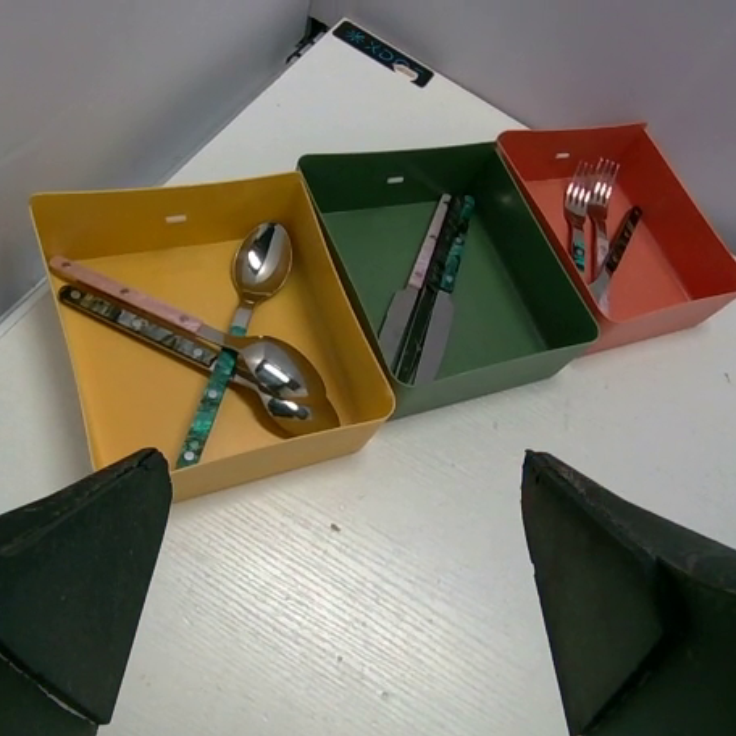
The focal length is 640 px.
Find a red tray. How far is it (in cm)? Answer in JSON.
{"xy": [677, 275], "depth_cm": 61.9}
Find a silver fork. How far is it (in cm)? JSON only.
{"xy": [577, 197], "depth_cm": 62.8}
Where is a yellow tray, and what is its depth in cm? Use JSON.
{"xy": [168, 242], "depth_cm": 46.5}
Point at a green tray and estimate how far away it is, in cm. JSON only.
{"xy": [523, 322], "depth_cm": 53.8}
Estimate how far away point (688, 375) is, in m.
0.570
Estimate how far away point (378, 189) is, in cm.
53.1
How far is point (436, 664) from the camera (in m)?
0.393
